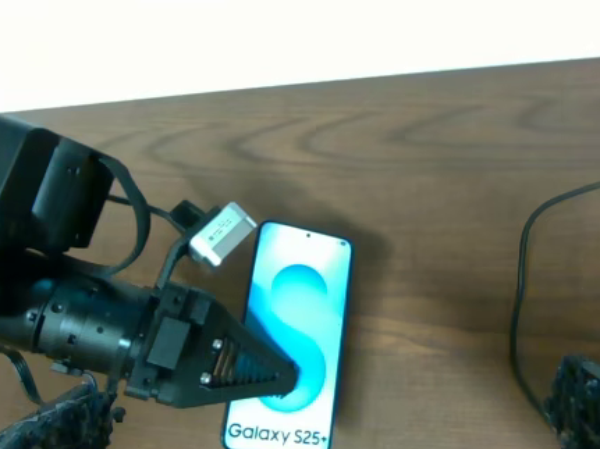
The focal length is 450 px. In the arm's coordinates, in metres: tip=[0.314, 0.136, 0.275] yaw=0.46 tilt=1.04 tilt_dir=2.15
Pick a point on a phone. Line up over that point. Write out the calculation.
Phone: pixel (277, 426)
Spot straight below the gripper: below the image
Offset right in the image: about -0.064 m
Offset up in the image: about 0.046 m
Image right, in the arm's axes = (cos(yaw), sin(yaw)) = (cos(0.46), sin(0.46)) = (0.896, 0.444)
Image up, in the arm's axes = (-sin(yaw), cos(yaw)) = (-0.444, 0.896)
Move = offset right * image right + offset up * image up = -0.064 * (0.896, 0.444) + 0.046 * (-0.444, 0.896) = (-0.078, 0.013) m
Goal = tip + move = (0.314, 0.136) + (-0.078, 0.013) = (0.236, 0.149) m
Length of the move = sqrt((-0.078)^2 + 0.013^2) = 0.079 m
Lined up to begin with (within 0.02 m)? 0.079 >= 0.02, so no
